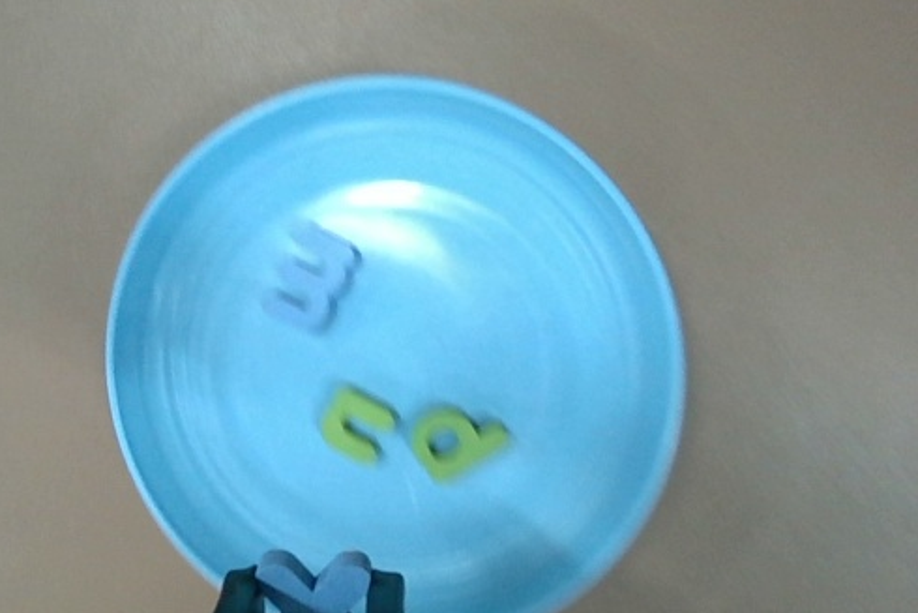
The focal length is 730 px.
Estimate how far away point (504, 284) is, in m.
0.254
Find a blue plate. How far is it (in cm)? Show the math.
Pixel: (396, 328)
Edge pixels: (118, 272), (678, 429)
Size in the image = √((678 - 118)² + (429 - 272)²) = 582 px
Physical size ≈ 19.6 cm
Depth = focal length × physical size / size in the image = 730 × 19.6 / 582 = 24.6 cm
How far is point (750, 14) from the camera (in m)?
0.230
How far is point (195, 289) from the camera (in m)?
0.270
